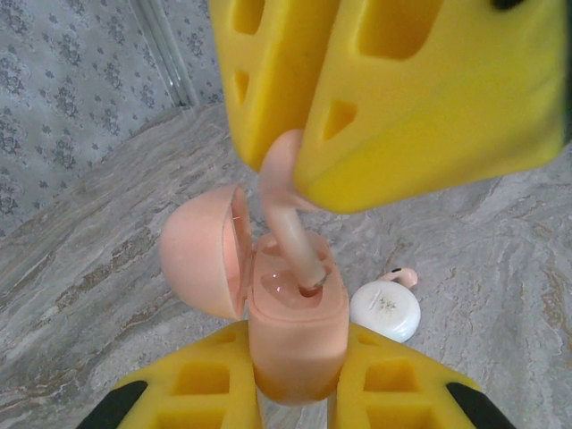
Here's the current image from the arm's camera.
Operator: Of the round white disc at (384, 309) and the pink charging case at (295, 335), which has the smaller depth?
Robot: the pink charging case
Operator: Of the surface at (413, 148) and the surface at (304, 288), which has the smaller depth?
Robot: the surface at (413, 148)
Operator: Of the surface at (522, 105) and the surface at (144, 18), which has the smaller depth?
Robot: the surface at (522, 105)
Operator: Of the surface at (238, 378) and the surface at (14, 226), which has the smaller depth?
Robot: the surface at (238, 378)
Operator: Please estimate how far the round white disc at (384, 309) lies from the pink charging case at (295, 335).
Robot: roughly 198mm
Operator: Guess how far the surface at (126, 20) is from the lens.
Robot: roughly 673mm
Operator: distance from the surface at (413, 148) to the surface at (126, 20)?
Robot: roughly 801mm
Operator: Could you work out the distance between the surface at (522, 105) and the surface at (144, 18)?
Robot: roughly 827mm
